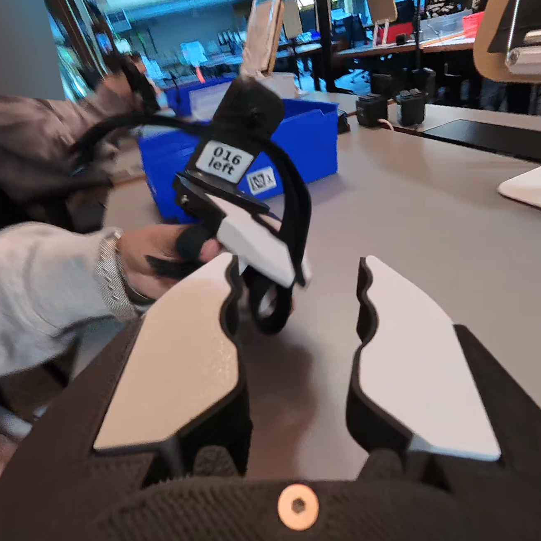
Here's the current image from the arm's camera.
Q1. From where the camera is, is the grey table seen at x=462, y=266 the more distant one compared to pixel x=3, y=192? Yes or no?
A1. No

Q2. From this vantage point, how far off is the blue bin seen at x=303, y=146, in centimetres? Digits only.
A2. 49.5

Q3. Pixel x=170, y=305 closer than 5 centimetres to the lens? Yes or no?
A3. No

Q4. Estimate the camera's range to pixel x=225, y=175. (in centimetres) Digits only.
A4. 29.2

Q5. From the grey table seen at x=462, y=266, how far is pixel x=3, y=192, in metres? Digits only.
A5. 1.208

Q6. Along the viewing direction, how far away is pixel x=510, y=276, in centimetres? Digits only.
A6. 26.2

